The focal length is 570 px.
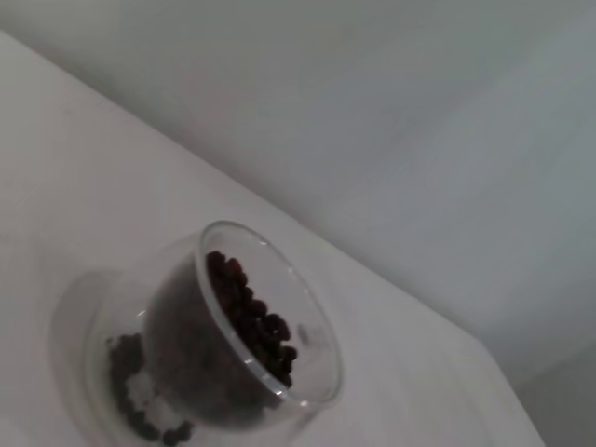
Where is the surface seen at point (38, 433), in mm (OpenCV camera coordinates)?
(-90, 74, 204)

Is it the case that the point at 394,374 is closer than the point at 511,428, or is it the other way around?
the point at 394,374

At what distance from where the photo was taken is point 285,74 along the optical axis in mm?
449

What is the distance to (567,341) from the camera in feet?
3.305

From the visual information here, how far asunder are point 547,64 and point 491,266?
30.9cm

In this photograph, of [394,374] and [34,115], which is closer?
[34,115]

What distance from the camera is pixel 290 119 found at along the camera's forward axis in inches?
19.01

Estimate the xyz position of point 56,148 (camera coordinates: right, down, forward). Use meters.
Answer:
(-0.132, -0.044, 0.321)

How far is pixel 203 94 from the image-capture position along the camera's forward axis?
1.444 ft

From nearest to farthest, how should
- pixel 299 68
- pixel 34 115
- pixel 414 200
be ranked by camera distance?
pixel 34 115 → pixel 299 68 → pixel 414 200

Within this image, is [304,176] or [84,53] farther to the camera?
[304,176]

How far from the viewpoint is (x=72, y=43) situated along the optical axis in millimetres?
383

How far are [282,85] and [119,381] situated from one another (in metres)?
0.289

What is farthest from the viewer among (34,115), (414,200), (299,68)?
(414,200)

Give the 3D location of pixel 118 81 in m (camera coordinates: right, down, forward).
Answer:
(-0.125, -0.104, 0.412)

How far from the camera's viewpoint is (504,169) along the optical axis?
620 millimetres

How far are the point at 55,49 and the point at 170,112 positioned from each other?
9.3cm

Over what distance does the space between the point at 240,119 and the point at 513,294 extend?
0.550m

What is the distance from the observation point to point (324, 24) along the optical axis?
0.428m

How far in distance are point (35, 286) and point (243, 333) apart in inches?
3.62

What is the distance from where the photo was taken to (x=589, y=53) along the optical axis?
533mm

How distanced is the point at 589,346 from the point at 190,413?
993 millimetres

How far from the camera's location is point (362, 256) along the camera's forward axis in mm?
663
